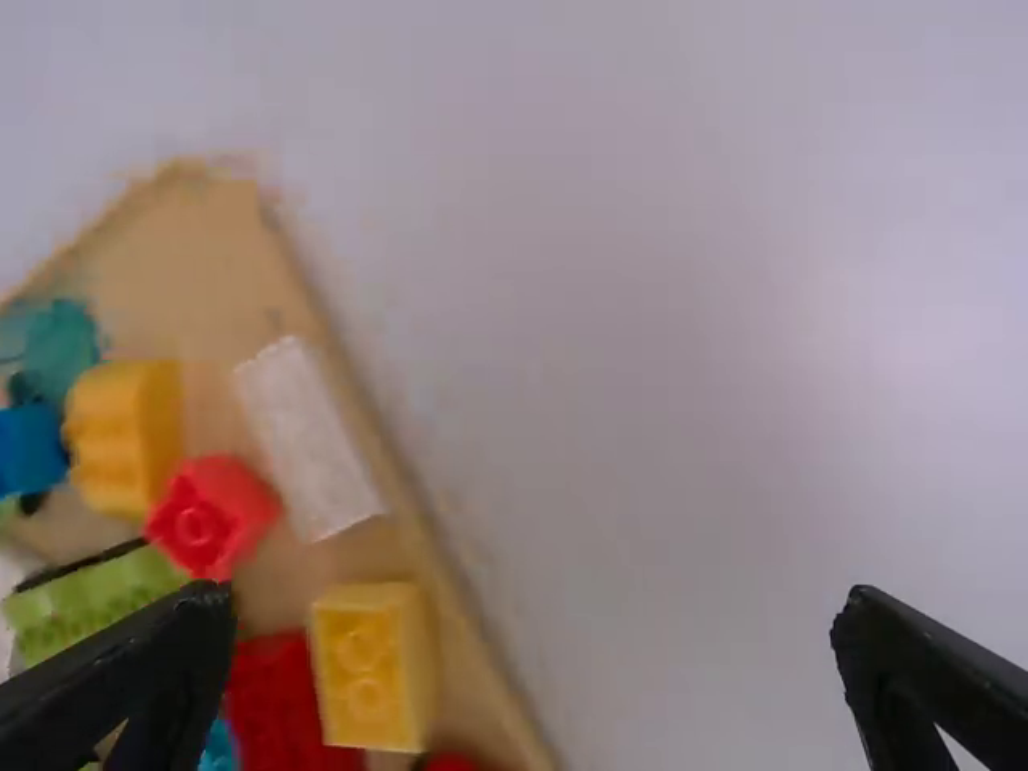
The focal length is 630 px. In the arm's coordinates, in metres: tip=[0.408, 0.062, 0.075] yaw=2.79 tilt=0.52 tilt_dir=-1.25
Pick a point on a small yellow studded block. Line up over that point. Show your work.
Small yellow studded block: at (367, 665)
Where the gripper would land: (642, 488)
Gap right in the image ≈ -0.080 m
Gap up in the image ≈ -0.056 m
Image right, in the arm's axes = (cos(yaw), sin(yaw)) = (cos(2.79), sin(2.79)) = (-0.939, 0.344)
Image up, in the arm's axes = (-sin(yaw), cos(yaw)) = (-0.344, -0.939)
Move = gap right · image right + gap up · image up = -0.080 · (-0.939, 0.344) + (-0.056) · (-0.344, -0.939) = (0.094, 0.025) m
New position = tip + move = (0.408, 0.062) + (0.094, 0.025) = (0.502, 0.087) m
Distance to move = √(0.094² + 0.025²) = 0.097 m
Already lined up (within 0.02 m)? 0.097 ≥ 0.02, so no
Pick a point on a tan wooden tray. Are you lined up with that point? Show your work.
Tan wooden tray: at (195, 289)
Where the gripper would land: (642, 488)
Gap right in the image ≈ -0.158 m
Gap up in the image ≈ 0.065 m
Image right, in the arm's axes = (cos(yaw), sin(yaw)) = (cos(2.79), sin(2.79)) = (-0.939, 0.344)
Image up, in the arm's axes = (-sin(yaw), cos(yaw)) = (-0.344, -0.939)
Move = gap right · image right + gap up · image up = -0.158 · (-0.939, 0.344) + 0.065 · (-0.344, -0.939) = (0.126, -0.115) m
New position = tip + move = (0.408, 0.062) + (0.126, -0.115) = (0.534, -0.053) m
Distance to move = √(0.126² + (-0.115)²) = 0.171 m
Lined up (within 0.02 m)? 0.171 ≥ 0.02, so no
